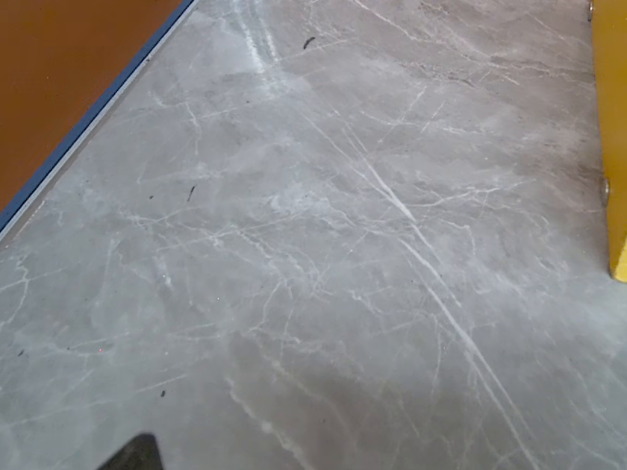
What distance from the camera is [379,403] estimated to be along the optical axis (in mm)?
174

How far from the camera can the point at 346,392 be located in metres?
0.180

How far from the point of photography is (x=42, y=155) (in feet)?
1.105

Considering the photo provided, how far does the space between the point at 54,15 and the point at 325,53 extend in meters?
0.172

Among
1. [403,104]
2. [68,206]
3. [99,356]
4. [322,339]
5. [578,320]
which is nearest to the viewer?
[578,320]

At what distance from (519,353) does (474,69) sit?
152 mm

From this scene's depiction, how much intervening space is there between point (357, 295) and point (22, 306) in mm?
144

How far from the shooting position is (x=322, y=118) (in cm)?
26.4

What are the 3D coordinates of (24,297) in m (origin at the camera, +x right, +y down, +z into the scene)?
(-0.119, 0.023, 0.246)

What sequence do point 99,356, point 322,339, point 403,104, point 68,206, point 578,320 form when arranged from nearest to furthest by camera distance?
point 578,320 < point 322,339 < point 99,356 < point 403,104 < point 68,206

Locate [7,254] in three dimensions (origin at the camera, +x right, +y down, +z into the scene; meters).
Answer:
(-0.137, 0.006, 0.266)

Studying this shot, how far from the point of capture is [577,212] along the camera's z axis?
19.1 cm

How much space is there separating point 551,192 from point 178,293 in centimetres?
16.1

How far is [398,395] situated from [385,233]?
64 millimetres

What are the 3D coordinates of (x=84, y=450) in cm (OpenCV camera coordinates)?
(-7.4, 6.7, 19.7)

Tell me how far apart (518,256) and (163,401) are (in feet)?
0.456

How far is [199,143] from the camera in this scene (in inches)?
10.89

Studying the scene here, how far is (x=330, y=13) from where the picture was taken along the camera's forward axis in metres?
0.321

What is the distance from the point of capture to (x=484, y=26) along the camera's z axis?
0.905 ft

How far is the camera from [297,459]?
0.173 meters

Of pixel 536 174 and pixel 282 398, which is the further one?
pixel 536 174

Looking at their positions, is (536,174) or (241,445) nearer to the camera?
(241,445)

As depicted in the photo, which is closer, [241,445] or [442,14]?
[241,445]
